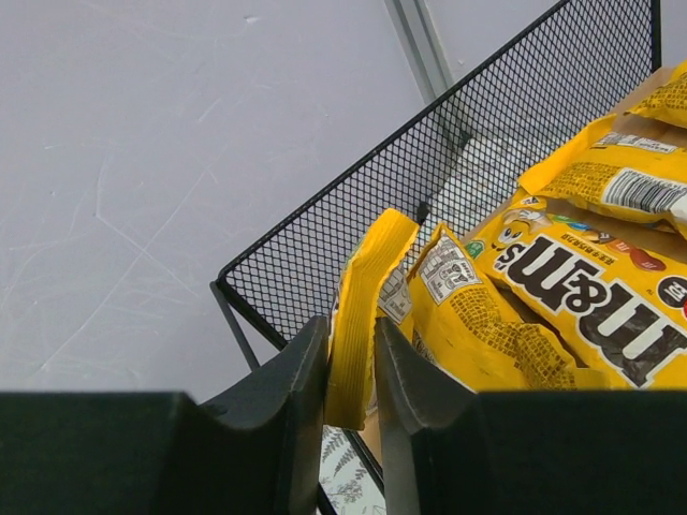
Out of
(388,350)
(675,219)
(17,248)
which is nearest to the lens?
(388,350)

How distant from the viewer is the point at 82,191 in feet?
1.022

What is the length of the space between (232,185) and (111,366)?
6.69 inches

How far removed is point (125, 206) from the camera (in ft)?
1.093

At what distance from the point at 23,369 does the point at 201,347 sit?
0.422 ft

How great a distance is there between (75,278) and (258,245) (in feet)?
0.581

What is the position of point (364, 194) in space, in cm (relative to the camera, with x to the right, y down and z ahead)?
(1.1, -3.2, 23.9)

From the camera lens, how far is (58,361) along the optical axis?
317mm

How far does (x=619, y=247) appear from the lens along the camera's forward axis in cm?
18.6

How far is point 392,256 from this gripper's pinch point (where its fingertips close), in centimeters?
2.7

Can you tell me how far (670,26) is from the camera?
1.351 ft

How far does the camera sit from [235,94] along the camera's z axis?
0.385 meters

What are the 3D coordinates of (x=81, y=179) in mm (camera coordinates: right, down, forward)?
(-173, -51, 310)

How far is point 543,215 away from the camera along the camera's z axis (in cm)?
21.5

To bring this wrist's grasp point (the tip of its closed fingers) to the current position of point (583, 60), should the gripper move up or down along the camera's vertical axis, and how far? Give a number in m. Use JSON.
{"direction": "up", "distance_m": 0.135}

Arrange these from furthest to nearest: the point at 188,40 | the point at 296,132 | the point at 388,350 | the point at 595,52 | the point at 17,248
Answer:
the point at 296,132 → the point at 188,40 → the point at 17,248 → the point at 595,52 → the point at 388,350

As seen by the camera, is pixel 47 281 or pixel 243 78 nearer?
pixel 47 281

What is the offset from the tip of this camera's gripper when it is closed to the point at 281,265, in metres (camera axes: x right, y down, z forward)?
(-0.033, -0.016, 0.074)

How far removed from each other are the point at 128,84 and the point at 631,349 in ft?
1.101

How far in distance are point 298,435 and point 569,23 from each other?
0.264 meters

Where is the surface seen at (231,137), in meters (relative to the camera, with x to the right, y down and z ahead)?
(-0.093, -0.100, 0.388)

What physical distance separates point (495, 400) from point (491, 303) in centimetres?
16.5

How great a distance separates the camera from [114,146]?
322 millimetres

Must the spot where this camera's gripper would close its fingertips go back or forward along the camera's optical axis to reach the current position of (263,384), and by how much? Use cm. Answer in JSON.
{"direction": "back", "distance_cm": 6.1}

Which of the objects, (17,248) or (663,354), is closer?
(663,354)

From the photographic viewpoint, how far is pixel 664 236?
0.637 ft

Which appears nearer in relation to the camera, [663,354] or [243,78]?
[663,354]
